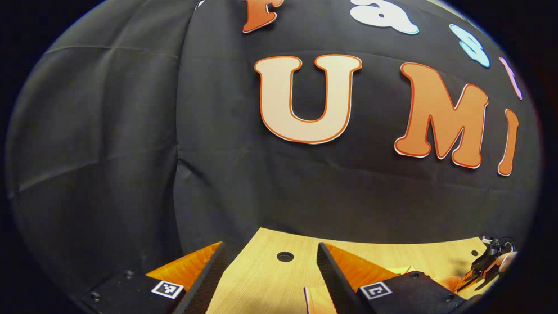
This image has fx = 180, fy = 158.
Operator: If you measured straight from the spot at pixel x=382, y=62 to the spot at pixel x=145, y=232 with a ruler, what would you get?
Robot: 96.3 cm.
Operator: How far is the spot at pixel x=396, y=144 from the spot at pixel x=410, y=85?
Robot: 20.3 cm.
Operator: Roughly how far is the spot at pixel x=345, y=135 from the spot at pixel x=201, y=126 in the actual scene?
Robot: 45.7 cm.
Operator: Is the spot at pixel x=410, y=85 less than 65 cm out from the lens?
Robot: Yep.
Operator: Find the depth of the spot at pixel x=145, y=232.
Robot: 44.2 cm.
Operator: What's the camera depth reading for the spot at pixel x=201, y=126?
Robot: 56.1 cm.
